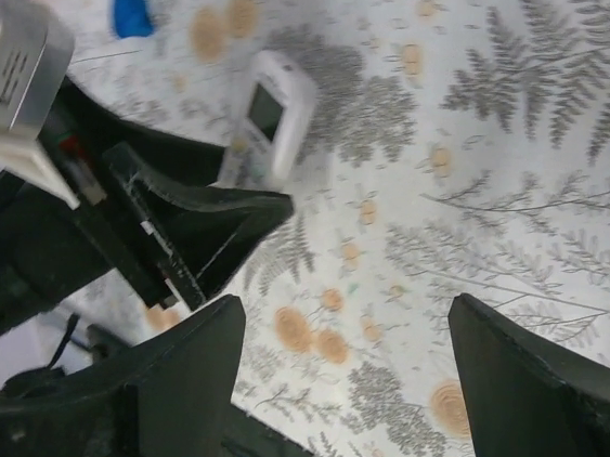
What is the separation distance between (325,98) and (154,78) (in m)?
0.193

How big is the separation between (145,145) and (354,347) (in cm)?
19.5

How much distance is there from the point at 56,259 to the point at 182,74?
0.737 feet

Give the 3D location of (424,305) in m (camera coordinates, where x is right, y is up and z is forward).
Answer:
(0.076, -0.049, 0.293)

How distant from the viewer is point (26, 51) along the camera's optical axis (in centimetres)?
16.6

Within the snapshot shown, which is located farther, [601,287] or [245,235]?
[245,235]

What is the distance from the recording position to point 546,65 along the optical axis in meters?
0.216

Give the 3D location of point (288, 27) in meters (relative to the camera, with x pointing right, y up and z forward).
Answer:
(-0.010, 0.132, 0.314)

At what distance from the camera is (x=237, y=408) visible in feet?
1.523

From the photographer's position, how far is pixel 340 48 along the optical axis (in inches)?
11.42

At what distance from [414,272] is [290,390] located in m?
0.177

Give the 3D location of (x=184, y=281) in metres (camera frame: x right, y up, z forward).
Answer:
(-0.060, -0.027, 0.243)

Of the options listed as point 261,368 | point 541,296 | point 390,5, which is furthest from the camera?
point 261,368

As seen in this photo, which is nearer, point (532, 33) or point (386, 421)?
point (532, 33)

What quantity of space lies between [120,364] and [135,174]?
119 mm

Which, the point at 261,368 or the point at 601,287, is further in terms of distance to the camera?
the point at 261,368

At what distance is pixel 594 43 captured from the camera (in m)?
0.200

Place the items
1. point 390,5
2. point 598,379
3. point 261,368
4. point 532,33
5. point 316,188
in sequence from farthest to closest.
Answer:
point 261,368, point 316,188, point 390,5, point 532,33, point 598,379

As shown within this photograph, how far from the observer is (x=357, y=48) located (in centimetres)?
28.3

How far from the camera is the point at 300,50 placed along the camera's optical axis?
0.311 metres

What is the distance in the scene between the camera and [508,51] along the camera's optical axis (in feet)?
0.739

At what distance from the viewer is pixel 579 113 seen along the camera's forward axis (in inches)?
8.28

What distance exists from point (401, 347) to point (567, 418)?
0.831ft
